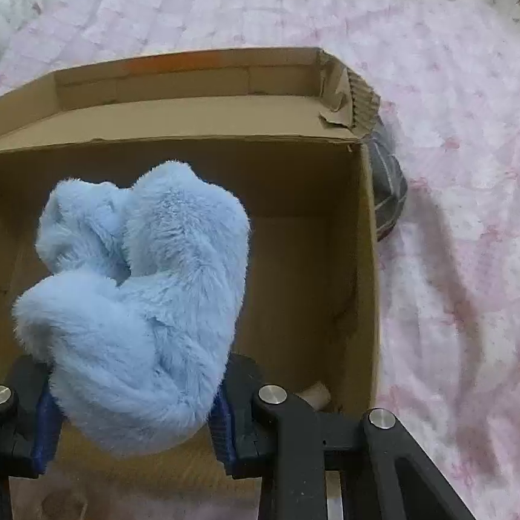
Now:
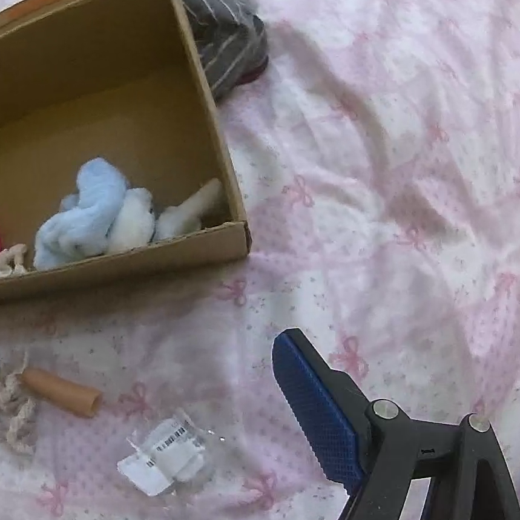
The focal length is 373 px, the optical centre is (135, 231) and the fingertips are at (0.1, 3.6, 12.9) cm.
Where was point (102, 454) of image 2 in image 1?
out of view
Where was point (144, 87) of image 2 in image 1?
[272, 232]
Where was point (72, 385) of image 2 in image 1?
out of view
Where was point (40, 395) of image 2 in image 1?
out of view
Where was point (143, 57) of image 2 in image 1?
[284, 201]
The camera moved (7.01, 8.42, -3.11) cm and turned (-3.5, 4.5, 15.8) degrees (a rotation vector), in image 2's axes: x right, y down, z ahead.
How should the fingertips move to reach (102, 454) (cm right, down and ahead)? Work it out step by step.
In image 1: out of view, so can't triangulate
Depth ~ 20.1 cm
Right of the camera ~ -2.1 cm
Down from the camera ~ 13.8 cm
Offset = (right, down, depth) - fingertips = (-2.1, 13.8, 20.1) - (0.1, 3.6, 12.9) = (-2.2, 10.2, 7.2) cm
Would the fingertips close on that exact spot? no
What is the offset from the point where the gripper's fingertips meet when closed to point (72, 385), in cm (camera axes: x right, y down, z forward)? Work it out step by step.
In image 1: out of view, so can't triangulate
Depth ~ 21.8 cm
Right of the camera ~ -4.0 cm
Down from the camera ~ 9.6 cm
Offset = (right, down, depth) - fingertips = (-4.0, 9.6, 21.8) - (0.1, 3.6, 12.9) = (-4.1, 6.0, 8.9) cm
Would the fingertips close on that exact spot? no
